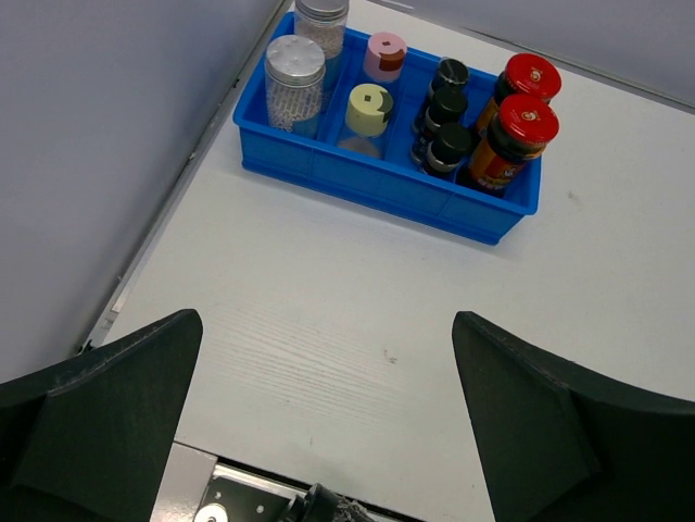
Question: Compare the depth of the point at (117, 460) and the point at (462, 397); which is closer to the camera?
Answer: The point at (117, 460).

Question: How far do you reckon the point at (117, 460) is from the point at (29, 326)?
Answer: Roughly 0.357 metres.

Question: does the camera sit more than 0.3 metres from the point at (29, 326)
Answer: Yes.

